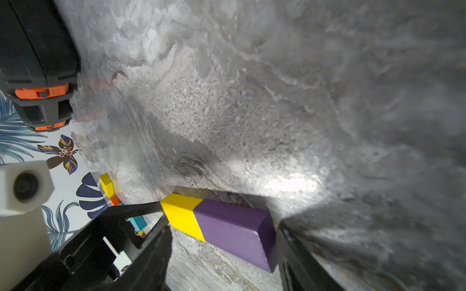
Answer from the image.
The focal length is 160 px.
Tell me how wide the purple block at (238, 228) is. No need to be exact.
3cm
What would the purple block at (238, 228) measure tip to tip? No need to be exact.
6cm
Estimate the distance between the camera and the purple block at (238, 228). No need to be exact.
10cm
